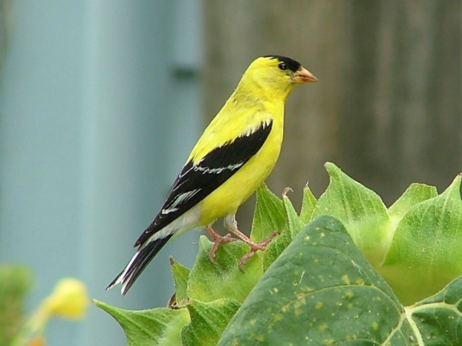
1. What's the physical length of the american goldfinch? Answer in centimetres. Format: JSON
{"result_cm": 12.0}
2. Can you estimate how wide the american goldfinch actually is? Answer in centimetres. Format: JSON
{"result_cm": 5.0}
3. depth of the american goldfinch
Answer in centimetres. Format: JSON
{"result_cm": 60.2}
